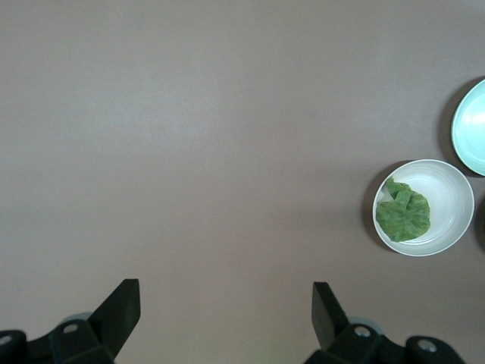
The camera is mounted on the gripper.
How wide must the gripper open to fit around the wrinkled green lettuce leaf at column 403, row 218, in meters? roughly 0.114 m
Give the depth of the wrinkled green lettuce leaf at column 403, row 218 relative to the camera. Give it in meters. The wrinkled green lettuce leaf at column 403, row 218 sits about 0.593 m away.
